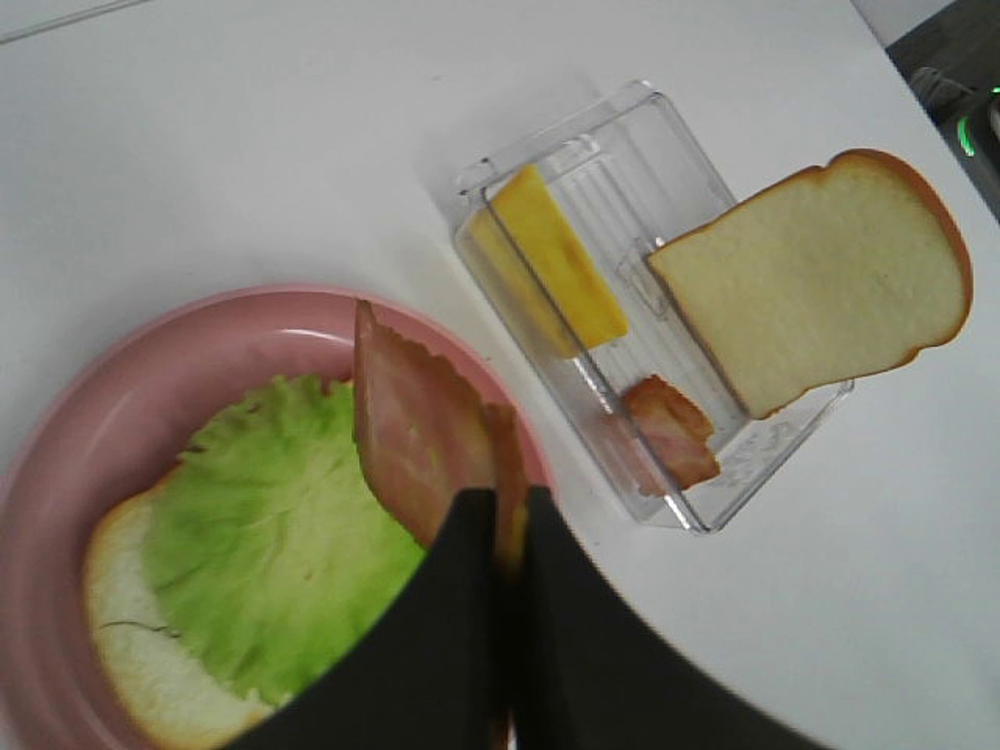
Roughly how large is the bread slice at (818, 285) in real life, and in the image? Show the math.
Actual size ≈ 13.4 cm
Edges: (706, 348), (947, 214)
Size in the image = √((947 − 706)² + (348 − 214)²) = 276 px
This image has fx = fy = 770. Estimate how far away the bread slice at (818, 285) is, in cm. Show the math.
Depth = focal length × actual size / size in the image = 770 × 13.4 / 276 = 37.4 cm
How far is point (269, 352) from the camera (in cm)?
32.0
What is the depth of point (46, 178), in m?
0.313
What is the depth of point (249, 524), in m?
0.277
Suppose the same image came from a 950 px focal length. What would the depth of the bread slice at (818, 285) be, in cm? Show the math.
Depth = focal length × actual size / size in the image = 950 × 13.4 / 276 = 46.1 cm
